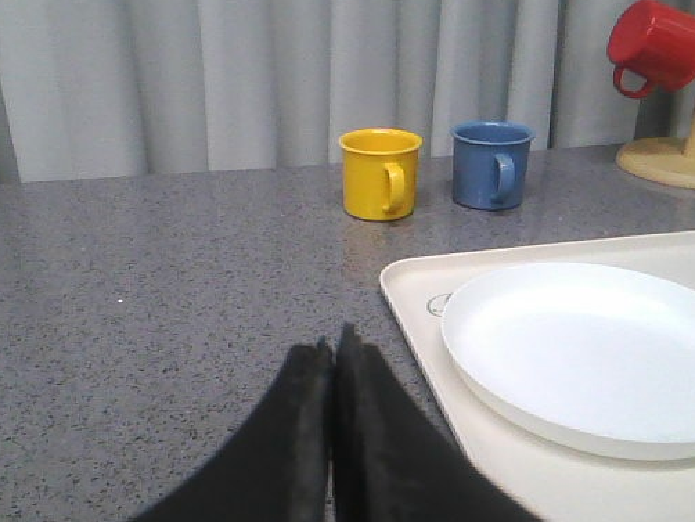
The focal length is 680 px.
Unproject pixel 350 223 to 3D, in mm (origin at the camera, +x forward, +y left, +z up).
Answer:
(624, -3, 35)

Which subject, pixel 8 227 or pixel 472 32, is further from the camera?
pixel 472 32

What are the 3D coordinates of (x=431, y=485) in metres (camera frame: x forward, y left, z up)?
(0.076, -0.009, -0.025)

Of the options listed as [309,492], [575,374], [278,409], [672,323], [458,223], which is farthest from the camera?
[458,223]

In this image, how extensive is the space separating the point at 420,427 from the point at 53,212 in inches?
25.18

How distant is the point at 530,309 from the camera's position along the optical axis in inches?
18.83

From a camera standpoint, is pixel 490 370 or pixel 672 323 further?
pixel 672 323

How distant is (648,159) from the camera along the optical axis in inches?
29.68

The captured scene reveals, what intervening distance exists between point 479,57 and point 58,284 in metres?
0.512

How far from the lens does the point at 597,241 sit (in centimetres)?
55.4

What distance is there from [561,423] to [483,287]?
0.150 metres

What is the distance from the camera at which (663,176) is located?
2.333ft

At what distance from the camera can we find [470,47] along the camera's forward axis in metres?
0.757

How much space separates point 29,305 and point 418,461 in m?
0.477

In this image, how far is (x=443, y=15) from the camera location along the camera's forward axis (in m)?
0.744

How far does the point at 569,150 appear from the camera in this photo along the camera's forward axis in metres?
0.826

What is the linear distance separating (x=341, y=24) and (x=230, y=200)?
0.745 feet

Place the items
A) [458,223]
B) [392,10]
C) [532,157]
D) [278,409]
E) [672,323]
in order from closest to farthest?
[278,409], [672,323], [458,223], [392,10], [532,157]

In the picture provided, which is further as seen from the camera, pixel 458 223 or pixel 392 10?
pixel 392 10

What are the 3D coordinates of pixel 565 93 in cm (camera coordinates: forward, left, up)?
(81.9, -26.2, 20.2)

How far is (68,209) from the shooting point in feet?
2.172

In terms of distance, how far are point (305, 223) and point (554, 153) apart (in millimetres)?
357

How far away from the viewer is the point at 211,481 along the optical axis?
75 mm
